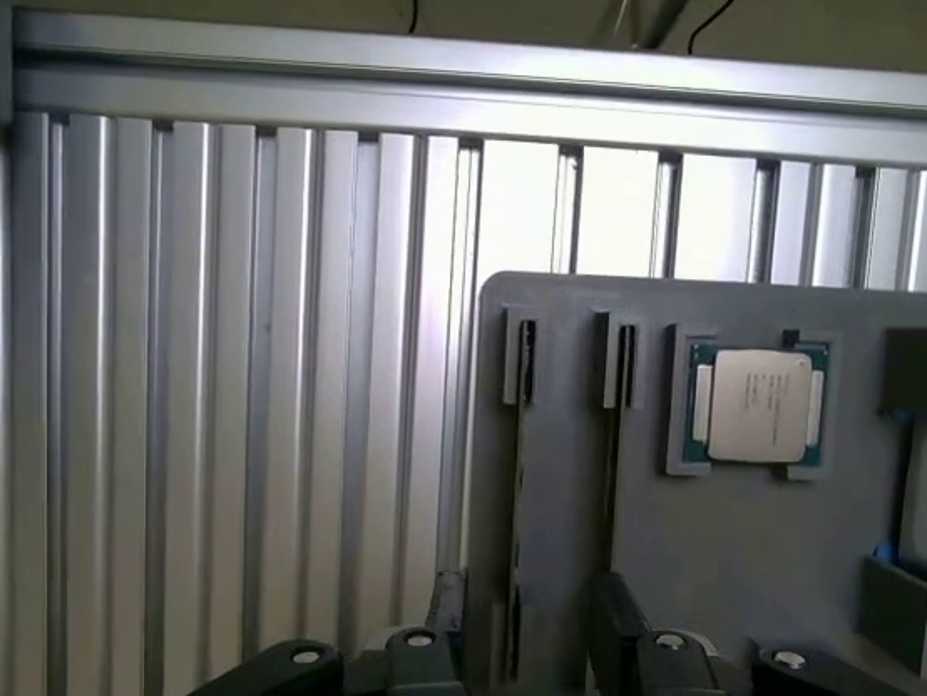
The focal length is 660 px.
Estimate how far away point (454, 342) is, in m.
0.261
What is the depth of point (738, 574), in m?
0.266
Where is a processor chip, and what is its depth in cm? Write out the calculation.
Position in the image: (762, 407)
Edge pixels: (761, 350), (761, 462)
Span in the image = 462 − 350 = 112 px
Actual span ≈ 4.3 cm
Depth = focal length × actual span ÷ span in the image = 660 × 4.3 ÷ 112 = 25.3 cm
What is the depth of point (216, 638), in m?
0.265
